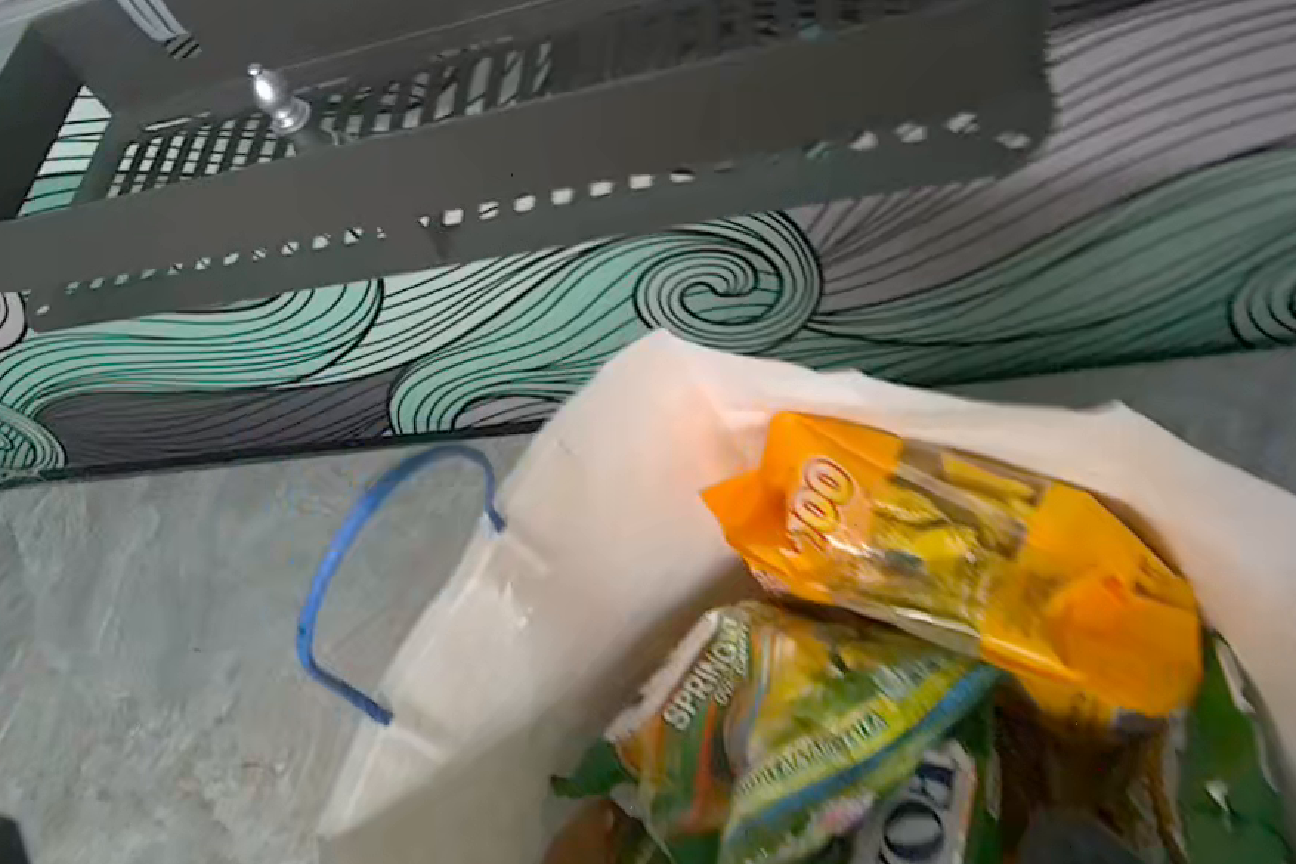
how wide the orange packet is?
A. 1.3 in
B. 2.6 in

B

